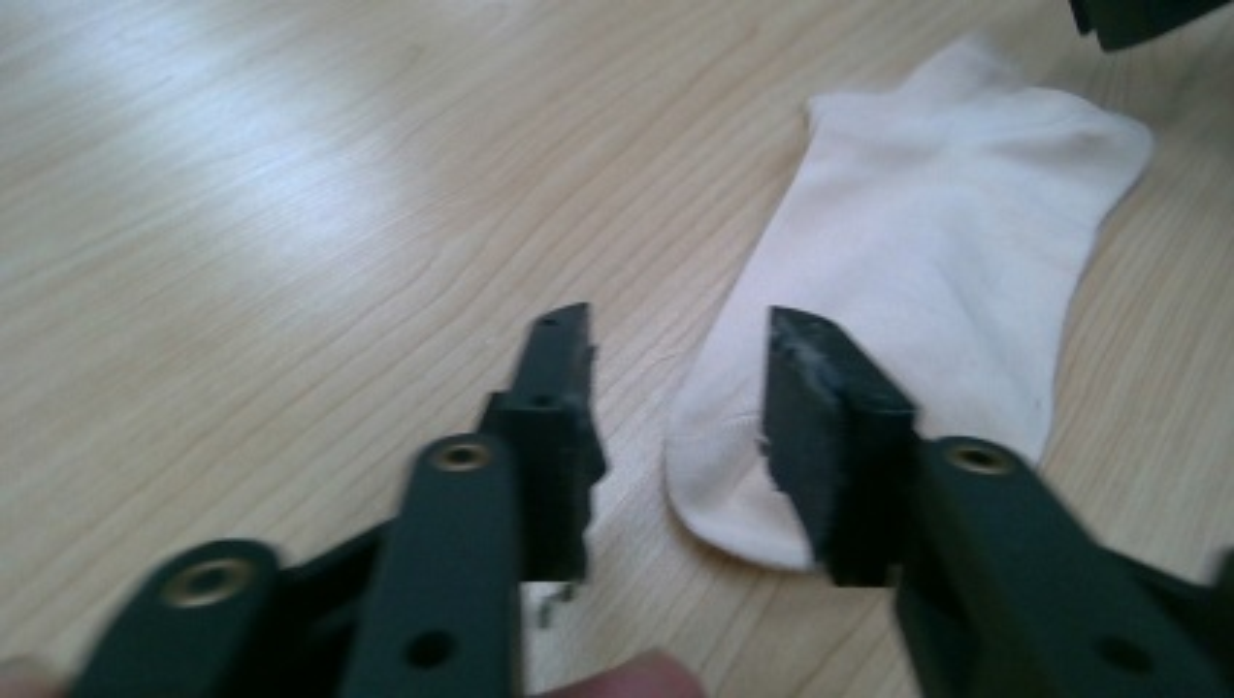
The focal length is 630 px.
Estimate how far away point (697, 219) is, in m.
0.184
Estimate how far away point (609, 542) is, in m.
0.130
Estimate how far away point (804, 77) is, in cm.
22.4
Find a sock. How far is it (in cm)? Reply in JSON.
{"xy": [964, 173], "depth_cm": 18.4}
